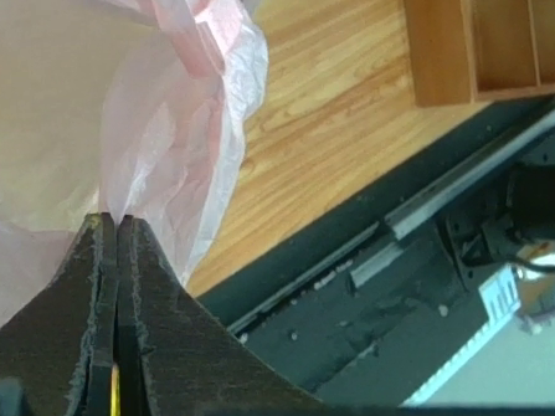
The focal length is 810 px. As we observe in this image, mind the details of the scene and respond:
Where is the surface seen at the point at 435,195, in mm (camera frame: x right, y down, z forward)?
(116, -11, 652)

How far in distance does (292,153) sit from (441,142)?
0.167m

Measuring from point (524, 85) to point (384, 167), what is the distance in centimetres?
13.9

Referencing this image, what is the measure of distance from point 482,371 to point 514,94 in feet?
0.720

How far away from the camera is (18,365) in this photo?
8.1 centimetres

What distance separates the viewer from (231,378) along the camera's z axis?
83 mm

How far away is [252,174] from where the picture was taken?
52.5 centimetres

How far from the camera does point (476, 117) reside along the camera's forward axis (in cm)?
70.2

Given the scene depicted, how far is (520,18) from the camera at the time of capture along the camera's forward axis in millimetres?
669

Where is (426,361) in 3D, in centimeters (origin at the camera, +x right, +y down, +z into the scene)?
(10.5, 11.2, 64.0)

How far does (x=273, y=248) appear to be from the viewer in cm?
54.2

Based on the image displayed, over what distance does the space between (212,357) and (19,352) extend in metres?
0.021

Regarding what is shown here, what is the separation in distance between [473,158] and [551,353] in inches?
7.65

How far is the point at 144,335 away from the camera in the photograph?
0.302 ft

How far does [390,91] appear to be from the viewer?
0.621 meters

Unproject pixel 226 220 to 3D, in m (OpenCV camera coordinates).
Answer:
(-0.034, 0.007, 0.511)

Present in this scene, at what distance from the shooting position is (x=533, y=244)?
715mm

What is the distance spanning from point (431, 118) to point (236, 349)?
0.582 meters
